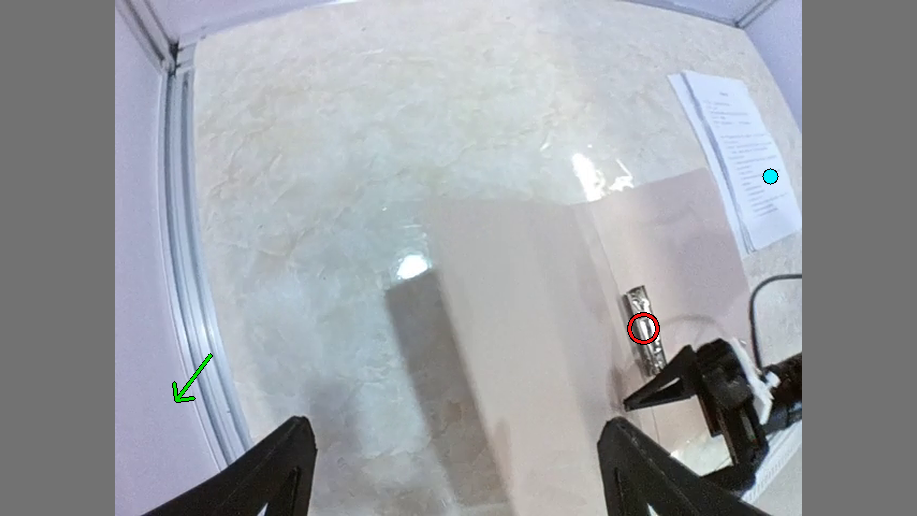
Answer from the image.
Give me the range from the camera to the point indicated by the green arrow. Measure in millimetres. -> 236 mm
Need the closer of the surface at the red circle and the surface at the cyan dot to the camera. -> The surface at the red circle
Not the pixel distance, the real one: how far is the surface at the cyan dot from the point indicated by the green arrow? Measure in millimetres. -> 856 mm
